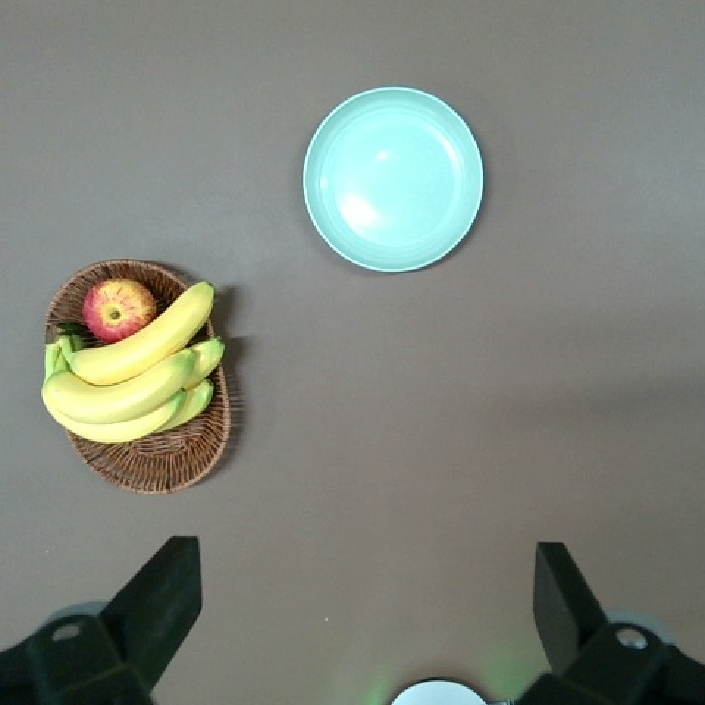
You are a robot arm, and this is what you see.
[request] Measured against the plate located at [395, 179], does the basket located at [152, 457] sit left or right in the frame?
[reply] Left
[request] To land on the basket located at [152, 457], should the plate located at [395, 179] move up or down on screen?
[reply] Down
[request] Would the plate located at [395, 179] turn out too wide for fingers spreading to 300 mm? Reply YES or NO.
[reply] NO
